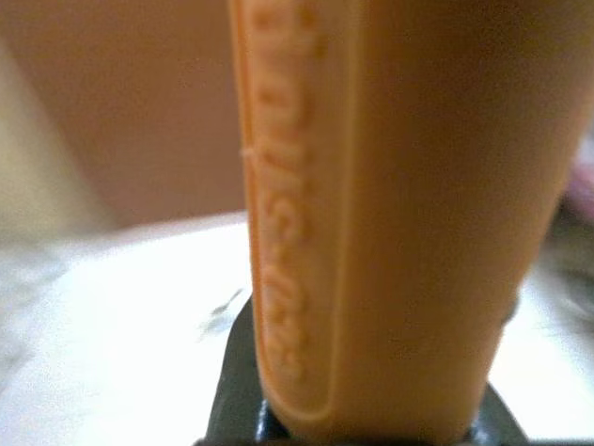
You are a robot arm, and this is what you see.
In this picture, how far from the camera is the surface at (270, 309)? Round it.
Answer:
6 centimetres
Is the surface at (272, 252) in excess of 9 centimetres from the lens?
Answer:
no
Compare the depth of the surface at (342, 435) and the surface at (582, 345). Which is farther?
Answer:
the surface at (582, 345)
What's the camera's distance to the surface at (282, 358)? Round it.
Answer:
6 centimetres
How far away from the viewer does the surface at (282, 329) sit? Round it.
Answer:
6 centimetres
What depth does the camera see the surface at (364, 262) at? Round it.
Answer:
5 centimetres
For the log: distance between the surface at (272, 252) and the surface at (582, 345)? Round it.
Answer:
103 centimetres
